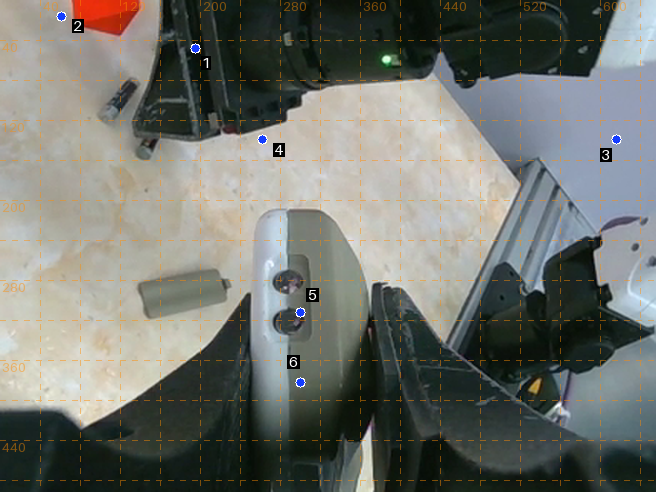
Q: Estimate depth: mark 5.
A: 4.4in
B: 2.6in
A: A
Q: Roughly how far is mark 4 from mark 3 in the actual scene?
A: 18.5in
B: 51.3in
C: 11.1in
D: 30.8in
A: A
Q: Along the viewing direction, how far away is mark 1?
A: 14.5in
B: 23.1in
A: A
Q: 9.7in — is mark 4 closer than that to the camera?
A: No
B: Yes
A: A
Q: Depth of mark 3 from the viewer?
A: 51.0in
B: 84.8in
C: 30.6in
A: C
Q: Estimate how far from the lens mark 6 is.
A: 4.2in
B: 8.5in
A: A
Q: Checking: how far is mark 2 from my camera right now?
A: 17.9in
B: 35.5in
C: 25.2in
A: A
